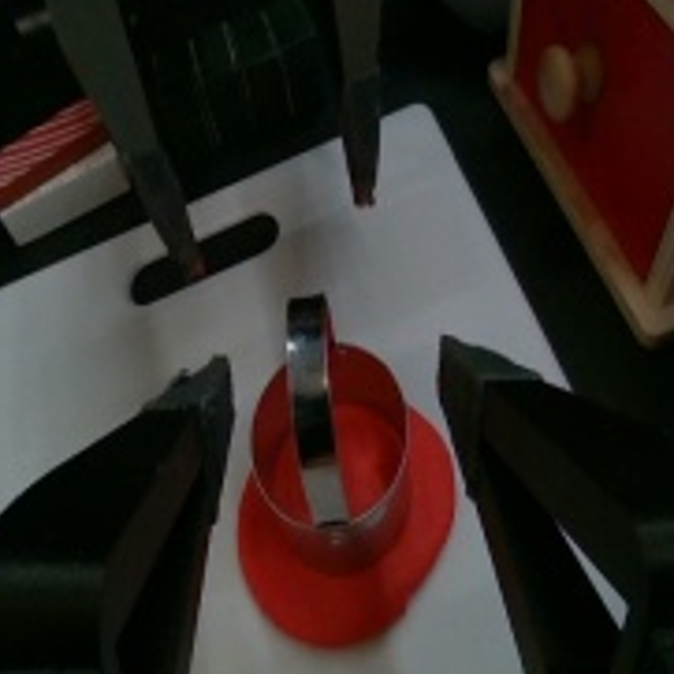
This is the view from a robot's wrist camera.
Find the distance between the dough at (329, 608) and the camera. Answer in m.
I'd say 0.224 meters.

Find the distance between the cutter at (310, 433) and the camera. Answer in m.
I'd say 0.186 meters.

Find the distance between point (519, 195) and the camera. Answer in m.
I'd say 0.310 meters.

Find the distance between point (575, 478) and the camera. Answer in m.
I'd say 0.088 meters.

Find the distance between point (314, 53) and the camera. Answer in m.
I'd say 0.340 meters.

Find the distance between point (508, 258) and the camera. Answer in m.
I'd say 0.293 meters.

